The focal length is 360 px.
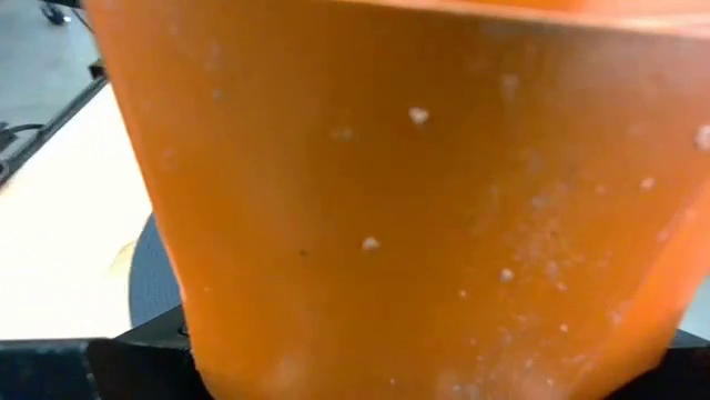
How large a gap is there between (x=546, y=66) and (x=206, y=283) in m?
0.05

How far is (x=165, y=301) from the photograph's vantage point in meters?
0.33

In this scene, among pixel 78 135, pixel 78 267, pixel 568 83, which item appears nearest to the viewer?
pixel 568 83

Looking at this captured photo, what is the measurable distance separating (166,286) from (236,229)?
0.34 m

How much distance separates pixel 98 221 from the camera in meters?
0.38

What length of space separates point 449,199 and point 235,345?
4.0 centimetres

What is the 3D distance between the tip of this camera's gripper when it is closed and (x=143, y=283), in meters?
0.32

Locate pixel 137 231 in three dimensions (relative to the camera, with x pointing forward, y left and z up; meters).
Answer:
(0.380, 0.227, -0.032)

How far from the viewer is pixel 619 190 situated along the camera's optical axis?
0.04m

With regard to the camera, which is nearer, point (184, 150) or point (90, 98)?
point (184, 150)

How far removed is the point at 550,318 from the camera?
0.05 metres

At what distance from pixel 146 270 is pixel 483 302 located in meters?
0.37

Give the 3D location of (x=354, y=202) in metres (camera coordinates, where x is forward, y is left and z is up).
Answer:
(0.045, -0.001, 0.000)

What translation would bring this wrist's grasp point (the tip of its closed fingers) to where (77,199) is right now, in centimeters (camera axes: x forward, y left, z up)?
(28.4, 31.1, 2.1)

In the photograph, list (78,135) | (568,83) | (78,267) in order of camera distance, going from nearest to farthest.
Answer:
(568,83)
(78,267)
(78,135)

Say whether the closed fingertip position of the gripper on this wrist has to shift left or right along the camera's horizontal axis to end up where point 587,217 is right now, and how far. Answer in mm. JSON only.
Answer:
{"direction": "right", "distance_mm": 20}

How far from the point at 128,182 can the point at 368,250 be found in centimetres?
45.9

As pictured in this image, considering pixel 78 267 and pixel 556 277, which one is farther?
pixel 78 267

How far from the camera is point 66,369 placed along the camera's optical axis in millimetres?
35

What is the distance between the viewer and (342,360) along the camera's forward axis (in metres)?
0.05

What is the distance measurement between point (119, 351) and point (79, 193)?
1.481 feet

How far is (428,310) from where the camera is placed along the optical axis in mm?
49

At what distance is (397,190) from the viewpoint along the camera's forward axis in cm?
4.4

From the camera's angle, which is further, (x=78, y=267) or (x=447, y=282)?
(x=78, y=267)

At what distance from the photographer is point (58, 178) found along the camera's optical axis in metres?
0.41

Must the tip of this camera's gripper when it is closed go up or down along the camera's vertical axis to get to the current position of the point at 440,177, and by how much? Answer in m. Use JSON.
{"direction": "up", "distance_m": 0.021}

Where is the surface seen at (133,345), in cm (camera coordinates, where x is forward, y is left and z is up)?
(4.4, 2.6, -1.8)
